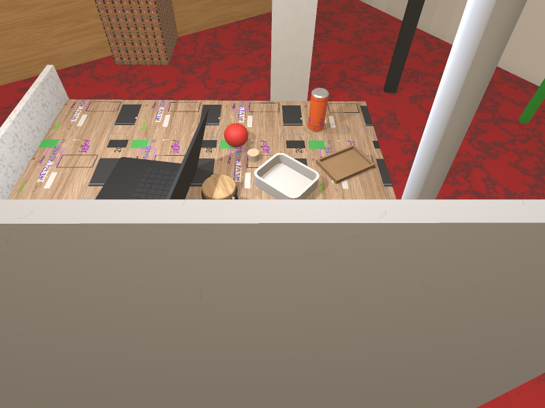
depth of the cylinder seen at (253, 155)
Round it.
I'd say 1.08 meters.
Along the viewing direction, how far away is the can seen at (317, 109)? Round it.
Approximately 1.13 meters.
What's the distance between the tray seen at (345, 164) and the spot at pixel (357, 109)? Round it.
0.30 meters or so.
